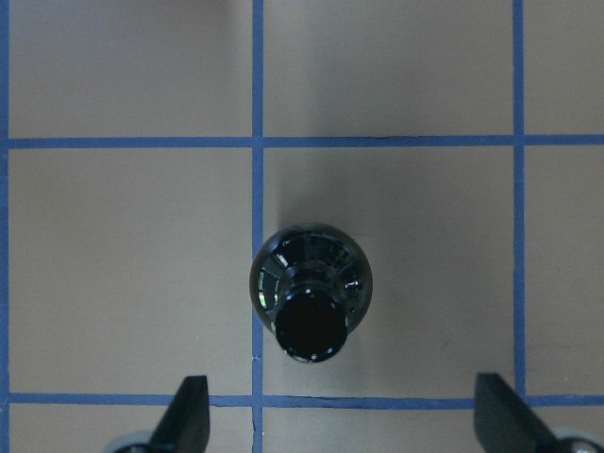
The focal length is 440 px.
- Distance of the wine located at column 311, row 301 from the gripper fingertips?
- 1.3 in
